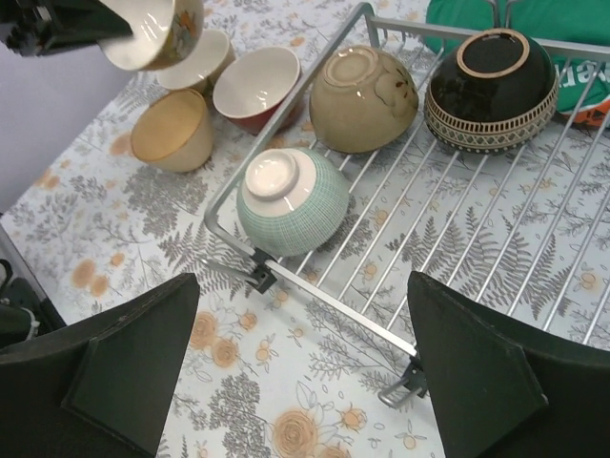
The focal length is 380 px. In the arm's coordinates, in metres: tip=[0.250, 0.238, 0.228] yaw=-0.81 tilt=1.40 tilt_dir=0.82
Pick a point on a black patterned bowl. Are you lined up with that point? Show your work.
Black patterned bowl: at (492, 93)
Where the gripper would land if lowered vertically: (387, 368)
Gap right in the picture ≈ 0.118 m
Gap up in the picture ≈ 0.183 m
Picture right, in the arm's axes = (cos(yaw), sin(yaw)) = (cos(-0.81), sin(-0.81)) = (0.689, -0.724)
Picture up, in the arm's axes = (-sin(yaw), cos(yaw)) = (0.724, 0.689)
Move = gap right × picture right + gap up × picture up = 0.118 × (0.689, -0.724) + 0.183 × (0.724, 0.689) = (0.214, 0.041) m
New position = tip + move = (0.250, 0.238) + (0.214, 0.041) = (0.464, 0.279) m
Distance to move = √(0.214² + 0.041²) = 0.218 m
Lined up (within 0.02 m)? 0.218 ≥ 0.02, so no
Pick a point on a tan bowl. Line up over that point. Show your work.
Tan bowl: at (172, 135)
Where the gripper would land if lowered vertically: (387, 368)
Gap right in the picture ≈ -0.236 m
Gap up in the picture ≈ 0.291 m
Picture right, in the arm's axes = (cos(yaw), sin(yaw)) = (cos(-0.81), sin(-0.81)) = (0.689, -0.724)
Picture up, in the arm's axes = (-sin(yaw), cos(yaw)) = (0.724, 0.689)
Move = gap right × picture right + gap up × picture up = -0.236 × (0.689, -0.724) + 0.291 × (0.724, 0.689) = (0.048, 0.371) m
New position = tip + move = (0.250, 0.238) + (0.048, 0.371) = (0.298, 0.609) m
Distance to move = √(0.048² + 0.371²) = 0.374 m
Already lined up (within 0.02 m)? 0.374 ≥ 0.02, so no
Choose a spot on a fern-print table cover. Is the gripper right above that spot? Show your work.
Fern-print table cover: at (282, 377)
Where the gripper would land if lowered vertically: (387, 368)
Gap right in the picture ≈ -0.097 m
Gap up in the picture ≈ -0.003 m
Picture right, in the arm's axes = (cos(yaw), sin(yaw)) = (cos(-0.81), sin(-0.81)) = (0.689, -0.724)
Picture up, in the arm's axes = (-sin(yaw), cos(yaw)) = (0.724, 0.689)
Move = gap right × picture right + gap up × picture up = -0.097 × (0.689, -0.724) + (-0.003) × (0.724, 0.689) = (-0.069, 0.068) m
New position = tip + move = (0.250, 0.238) + (-0.069, 0.068) = (0.181, 0.306) m
Distance to move = √((-0.069)² + 0.068²) = 0.097 m
Lined up (within 0.02 m)? 0.097 ≥ 0.02, so no
